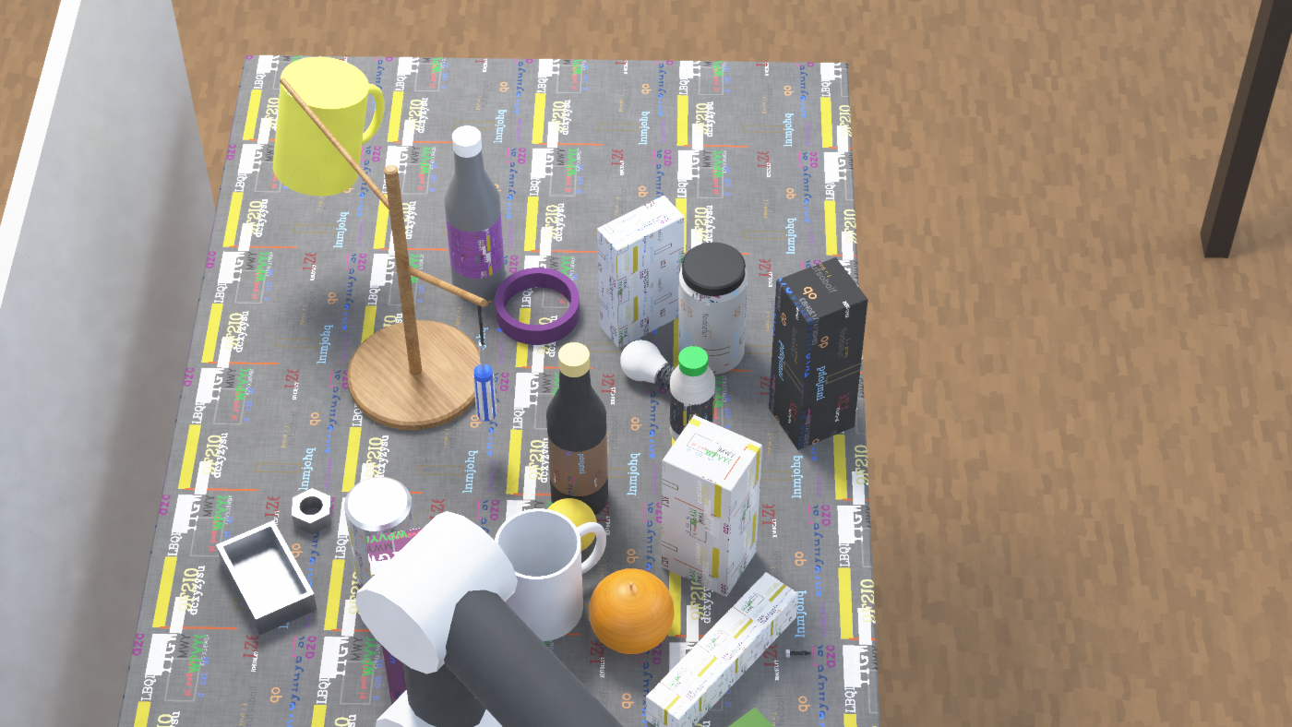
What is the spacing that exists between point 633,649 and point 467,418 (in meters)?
0.364

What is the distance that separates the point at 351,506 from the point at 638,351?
15.42 inches

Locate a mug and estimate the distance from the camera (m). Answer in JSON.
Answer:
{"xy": [545, 554], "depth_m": 2.351}

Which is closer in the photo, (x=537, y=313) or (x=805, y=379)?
(x=805, y=379)

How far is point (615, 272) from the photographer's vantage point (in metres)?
2.478

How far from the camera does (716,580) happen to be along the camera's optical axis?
2.347 meters

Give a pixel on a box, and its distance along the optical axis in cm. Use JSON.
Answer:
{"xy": [817, 352], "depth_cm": 236.3}

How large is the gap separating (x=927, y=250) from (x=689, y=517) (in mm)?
1722

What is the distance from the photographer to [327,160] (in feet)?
7.987

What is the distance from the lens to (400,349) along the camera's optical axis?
2.551 m

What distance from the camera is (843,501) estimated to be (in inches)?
95.90

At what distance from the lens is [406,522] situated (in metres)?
2.285

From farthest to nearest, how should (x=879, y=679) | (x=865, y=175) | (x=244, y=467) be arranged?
1. (x=865, y=175)
2. (x=879, y=679)
3. (x=244, y=467)

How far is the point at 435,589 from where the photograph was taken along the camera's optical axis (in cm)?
190.8

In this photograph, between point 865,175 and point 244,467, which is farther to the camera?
point 865,175

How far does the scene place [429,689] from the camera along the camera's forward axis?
2014 millimetres

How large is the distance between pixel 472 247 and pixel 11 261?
548 mm

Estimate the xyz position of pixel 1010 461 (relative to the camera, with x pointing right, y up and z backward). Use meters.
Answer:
(0.566, -0.153, -3.638)

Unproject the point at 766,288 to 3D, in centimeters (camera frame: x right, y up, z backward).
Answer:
(13.5, 8.4, -262.5)
